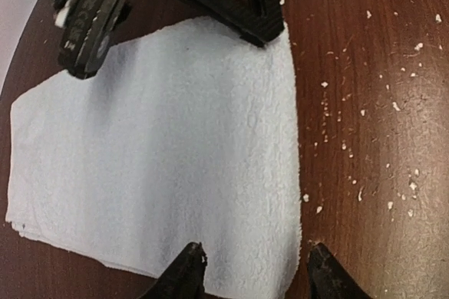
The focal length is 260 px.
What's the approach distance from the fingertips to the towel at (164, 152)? Roughly 8.1 centimetres
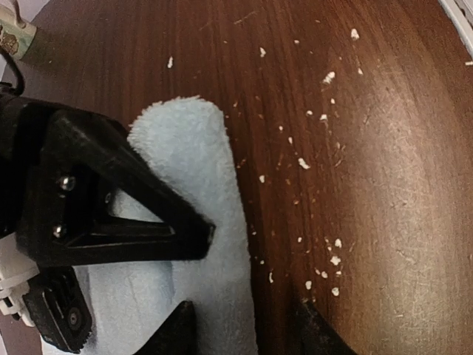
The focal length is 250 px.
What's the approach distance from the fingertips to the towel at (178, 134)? Roughly 3.8 centimetres
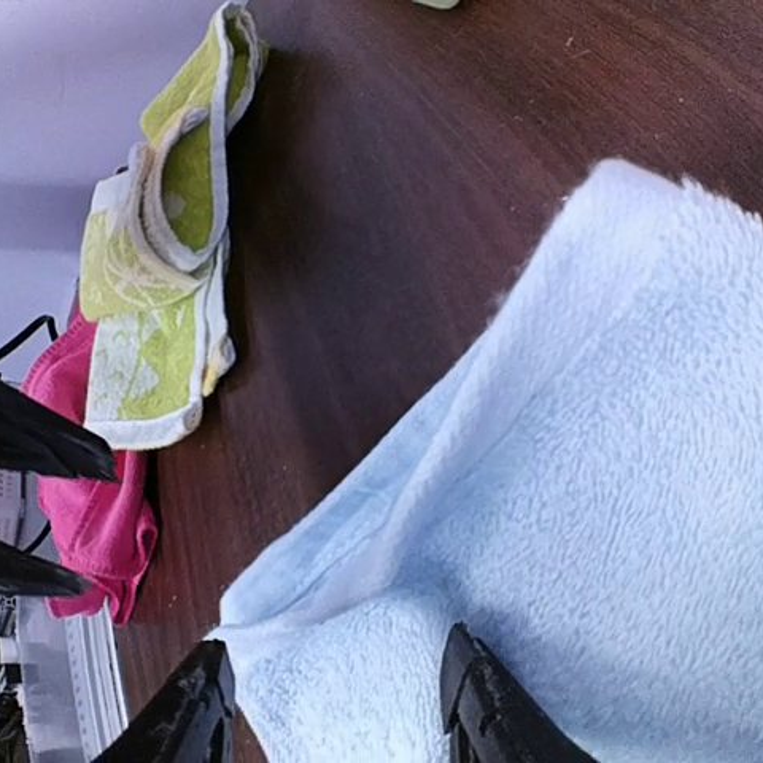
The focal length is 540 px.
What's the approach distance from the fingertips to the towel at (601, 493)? Roughly 0.5 centimetres
